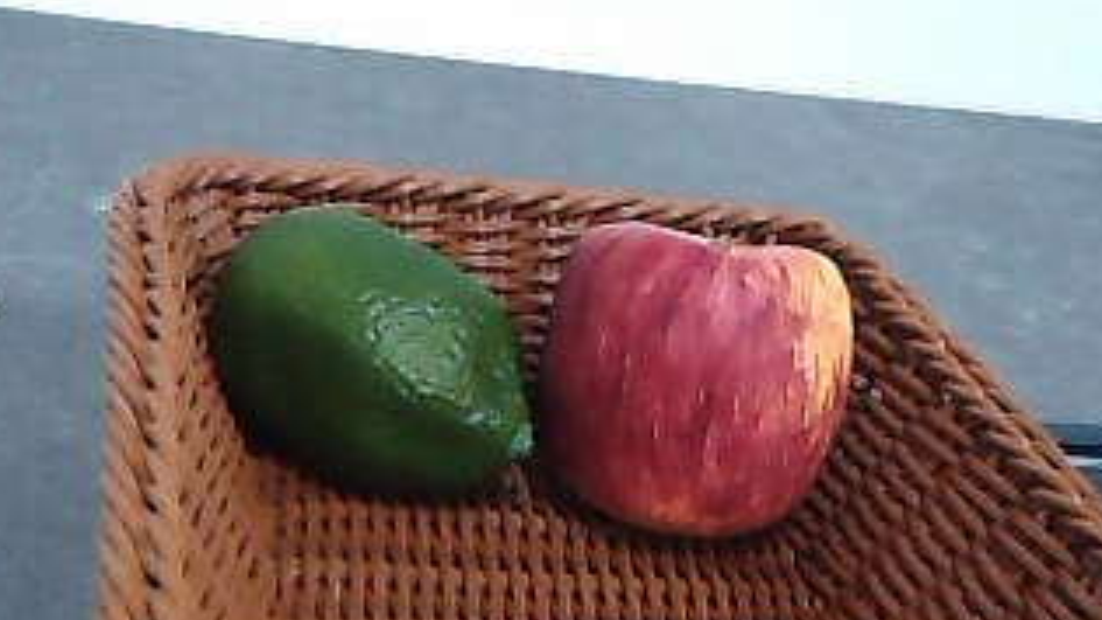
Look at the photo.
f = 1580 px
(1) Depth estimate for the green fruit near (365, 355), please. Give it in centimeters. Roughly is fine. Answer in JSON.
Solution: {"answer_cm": 35}
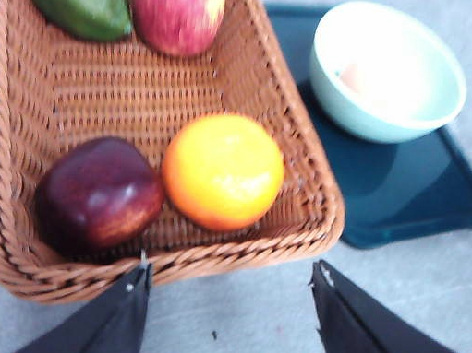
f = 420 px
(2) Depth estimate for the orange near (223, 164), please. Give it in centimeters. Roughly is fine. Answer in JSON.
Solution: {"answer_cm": 25}
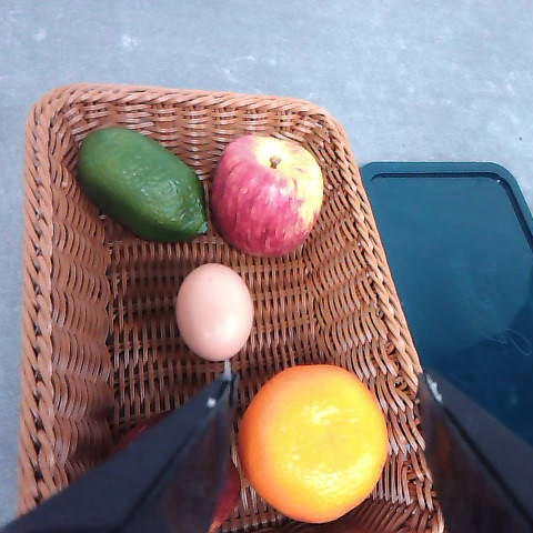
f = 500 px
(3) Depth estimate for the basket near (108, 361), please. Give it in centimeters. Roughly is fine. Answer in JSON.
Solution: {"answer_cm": 29}
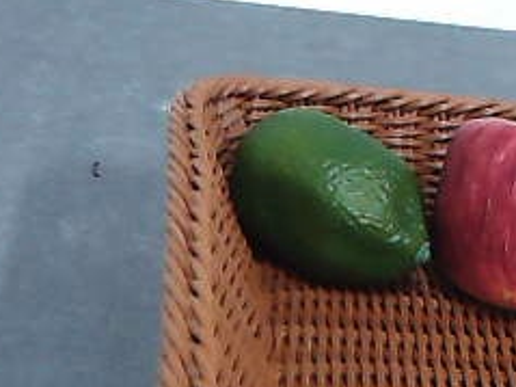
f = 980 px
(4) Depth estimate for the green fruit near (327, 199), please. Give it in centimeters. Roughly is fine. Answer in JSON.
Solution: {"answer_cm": 35}
